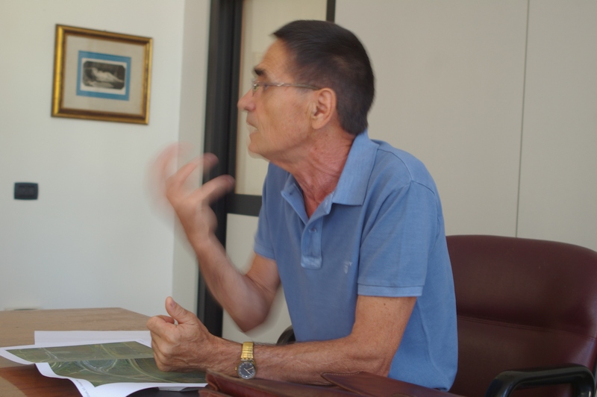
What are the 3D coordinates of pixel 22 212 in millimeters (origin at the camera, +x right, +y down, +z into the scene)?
(-1681, 84, 3934)

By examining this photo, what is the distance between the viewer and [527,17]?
7.30 ft

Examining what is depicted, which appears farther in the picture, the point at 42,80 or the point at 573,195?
the point at 42,80

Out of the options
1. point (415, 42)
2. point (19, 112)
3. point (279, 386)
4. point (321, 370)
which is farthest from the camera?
point (19, 112)

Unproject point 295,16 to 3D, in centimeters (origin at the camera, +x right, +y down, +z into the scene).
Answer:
(-2, -105, 372)

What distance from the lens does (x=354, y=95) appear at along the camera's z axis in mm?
1509

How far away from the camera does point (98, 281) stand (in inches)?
164

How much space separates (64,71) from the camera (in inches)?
159

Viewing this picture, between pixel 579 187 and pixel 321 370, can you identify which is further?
pixel 579 187

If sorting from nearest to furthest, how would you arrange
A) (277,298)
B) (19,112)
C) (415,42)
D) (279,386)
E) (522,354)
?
(279,386)
(522,354)
(277,298)
(415,42)
(19,112)

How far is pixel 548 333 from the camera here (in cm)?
144

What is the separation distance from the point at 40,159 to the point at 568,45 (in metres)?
3.10

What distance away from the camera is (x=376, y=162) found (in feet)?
4.68

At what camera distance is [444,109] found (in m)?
2.53

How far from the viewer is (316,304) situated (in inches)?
57.2

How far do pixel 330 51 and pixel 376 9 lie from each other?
4.94 ft

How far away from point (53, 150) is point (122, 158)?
0.43m

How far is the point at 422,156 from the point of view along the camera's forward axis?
2607 mm

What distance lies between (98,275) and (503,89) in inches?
114

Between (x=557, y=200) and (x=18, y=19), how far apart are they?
3258 mm

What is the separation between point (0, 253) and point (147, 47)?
1.60 metres

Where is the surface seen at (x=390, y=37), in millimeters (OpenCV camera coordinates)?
(397, -693, 2779)

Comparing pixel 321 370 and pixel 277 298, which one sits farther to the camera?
pixel 277 298
